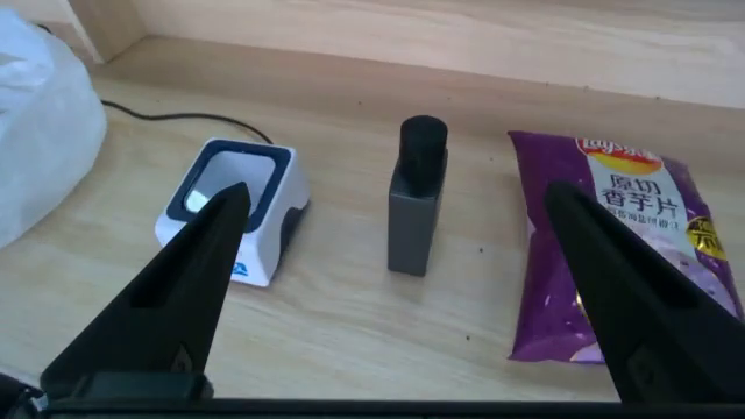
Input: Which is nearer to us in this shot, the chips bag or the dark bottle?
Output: The dark bottle
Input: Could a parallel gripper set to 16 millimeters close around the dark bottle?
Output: No
